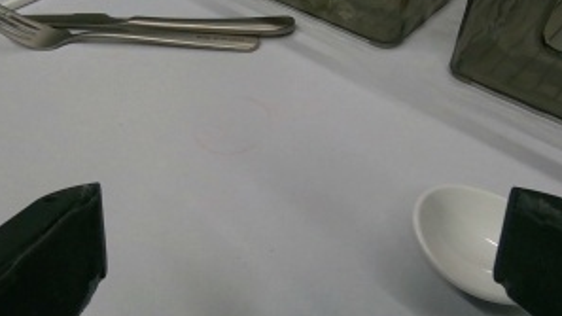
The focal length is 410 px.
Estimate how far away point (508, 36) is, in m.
0.175
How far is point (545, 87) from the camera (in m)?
0.177
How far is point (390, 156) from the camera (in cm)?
18.1
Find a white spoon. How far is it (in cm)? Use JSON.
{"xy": [462, 239], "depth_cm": 14.8}
